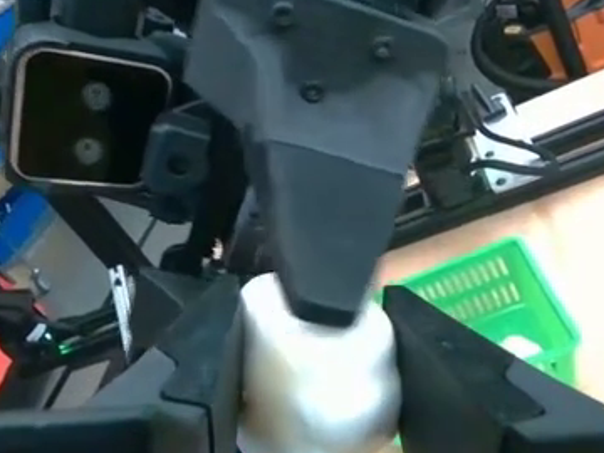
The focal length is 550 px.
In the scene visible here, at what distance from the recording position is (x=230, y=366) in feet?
0.229

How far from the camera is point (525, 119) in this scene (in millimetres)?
610

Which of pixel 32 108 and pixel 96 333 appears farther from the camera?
pixel 96 333

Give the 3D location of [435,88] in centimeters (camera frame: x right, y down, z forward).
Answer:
(3.1, -3.3, 12.9)

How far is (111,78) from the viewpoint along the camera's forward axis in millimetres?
156

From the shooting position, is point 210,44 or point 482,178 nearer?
point 210,44

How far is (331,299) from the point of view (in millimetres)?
88

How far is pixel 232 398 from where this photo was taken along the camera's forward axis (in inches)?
2.48

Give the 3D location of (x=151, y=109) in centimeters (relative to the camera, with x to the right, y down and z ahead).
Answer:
(-4.7, -3.6, 16.5)

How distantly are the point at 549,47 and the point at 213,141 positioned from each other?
1901mm

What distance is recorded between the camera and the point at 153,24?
172mm

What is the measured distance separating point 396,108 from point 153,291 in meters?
0.087

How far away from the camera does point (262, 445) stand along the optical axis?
0.304 ft

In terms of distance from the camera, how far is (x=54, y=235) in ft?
12.312

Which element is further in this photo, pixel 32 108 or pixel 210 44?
pixel 32 108

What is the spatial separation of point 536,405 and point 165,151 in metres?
0.121

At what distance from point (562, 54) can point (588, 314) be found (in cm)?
161.2
